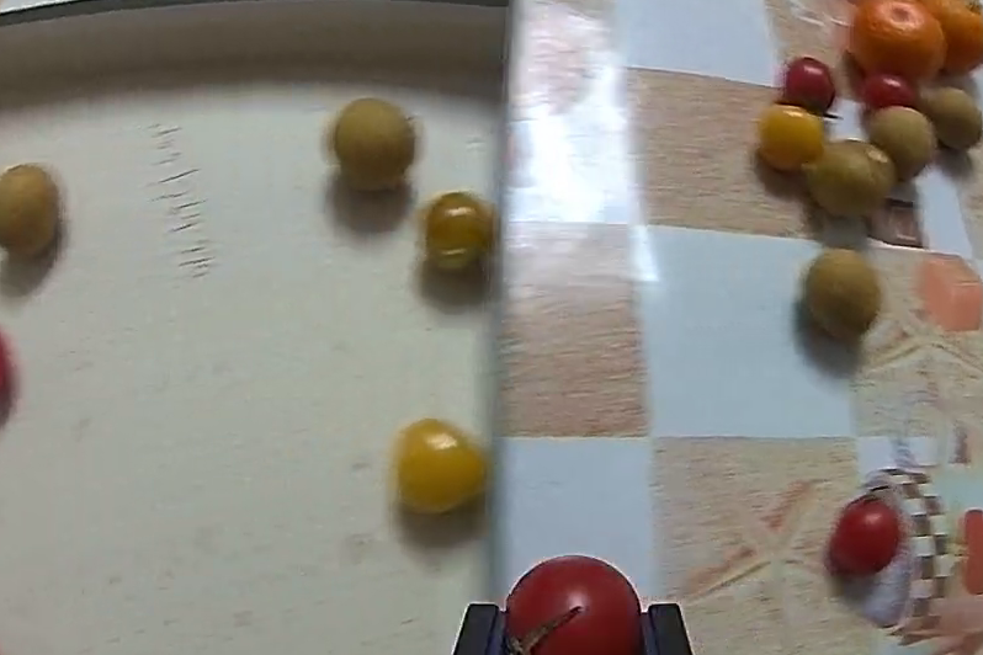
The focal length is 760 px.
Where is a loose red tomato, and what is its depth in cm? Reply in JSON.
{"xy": [864, 536], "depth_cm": 19.3}
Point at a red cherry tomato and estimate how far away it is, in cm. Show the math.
Pixel: (574, 626)
Edge pixels: (508, 628), (641, 628)
Size in the image = 641 − 508 = 133 px
Actual size ≈ 2.1 cm
Distance = focal length × actual size ÷ size in the image = 760 × 2.1 ÷ 133 = 12.0 cm
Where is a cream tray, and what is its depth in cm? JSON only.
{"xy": [174, 526], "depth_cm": 17.4}
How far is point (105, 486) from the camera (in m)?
0.17
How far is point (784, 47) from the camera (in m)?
0.26
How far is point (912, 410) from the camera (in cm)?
22.2
